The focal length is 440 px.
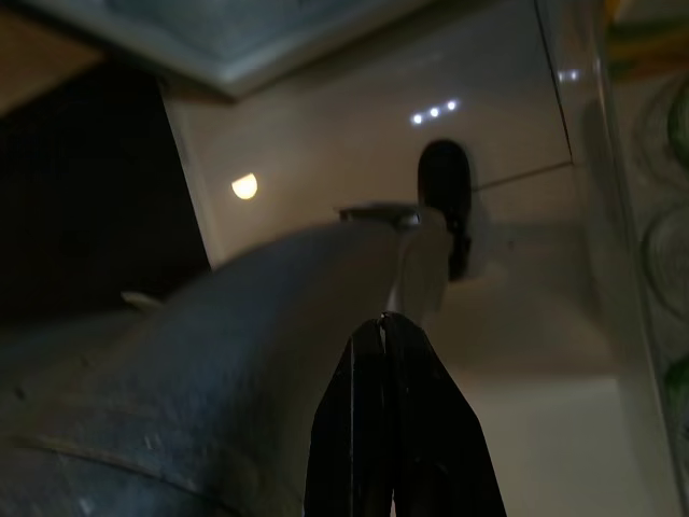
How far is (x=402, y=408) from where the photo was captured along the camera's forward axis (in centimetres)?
7.2

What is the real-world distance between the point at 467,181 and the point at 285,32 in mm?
299

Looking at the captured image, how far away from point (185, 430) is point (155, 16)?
46.4cm

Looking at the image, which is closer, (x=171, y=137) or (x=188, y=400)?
(x=188, y=400)

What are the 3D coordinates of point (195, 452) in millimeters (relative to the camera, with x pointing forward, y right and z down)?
(94, -32, 43)

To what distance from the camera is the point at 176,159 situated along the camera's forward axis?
714 mm

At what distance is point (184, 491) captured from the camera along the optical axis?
0.09 metres

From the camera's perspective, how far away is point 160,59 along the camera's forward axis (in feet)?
1.58

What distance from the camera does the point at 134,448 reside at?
0.306ft

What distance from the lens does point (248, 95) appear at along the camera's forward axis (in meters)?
0.66

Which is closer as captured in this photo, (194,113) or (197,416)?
(197,416)

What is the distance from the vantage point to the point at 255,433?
10.2 centimetres

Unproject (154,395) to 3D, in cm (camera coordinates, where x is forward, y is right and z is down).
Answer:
(10.4, -4.5, 3.4)

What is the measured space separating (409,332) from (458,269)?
0.50 m

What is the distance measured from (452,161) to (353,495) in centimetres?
53.9

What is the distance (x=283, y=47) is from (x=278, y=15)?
0.151 ft

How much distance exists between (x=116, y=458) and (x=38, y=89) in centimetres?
95.8

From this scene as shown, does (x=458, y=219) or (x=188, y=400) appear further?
(x=458, y=219)

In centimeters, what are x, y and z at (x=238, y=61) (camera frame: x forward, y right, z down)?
(56.1, -13.6, -24.3)

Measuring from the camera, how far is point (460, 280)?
580 mm

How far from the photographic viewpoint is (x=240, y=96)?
2.151 ft
